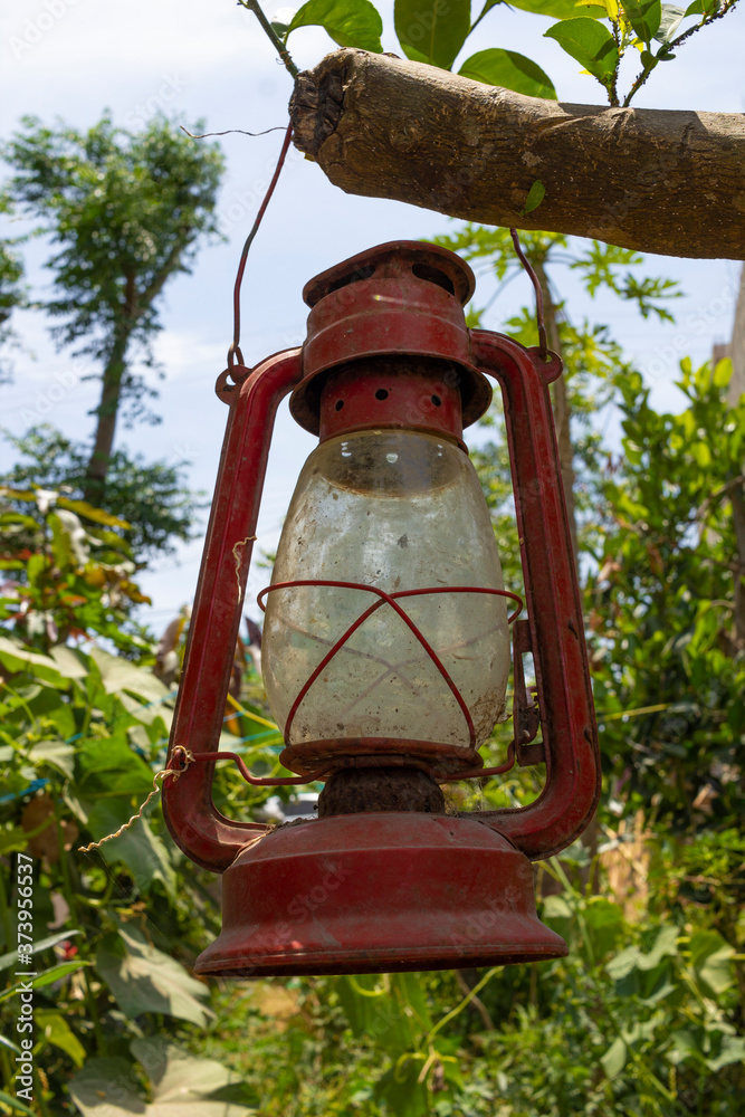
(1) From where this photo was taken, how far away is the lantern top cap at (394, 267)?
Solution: 46.5 centimeters.
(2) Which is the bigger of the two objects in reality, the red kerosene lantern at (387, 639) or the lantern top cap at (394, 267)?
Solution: The red kerosene lantern.
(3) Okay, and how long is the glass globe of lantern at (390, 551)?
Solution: 12.4 centimeters.
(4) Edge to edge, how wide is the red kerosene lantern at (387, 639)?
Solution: 13.0 centimeters.
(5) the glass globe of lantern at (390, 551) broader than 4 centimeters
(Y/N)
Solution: Y.
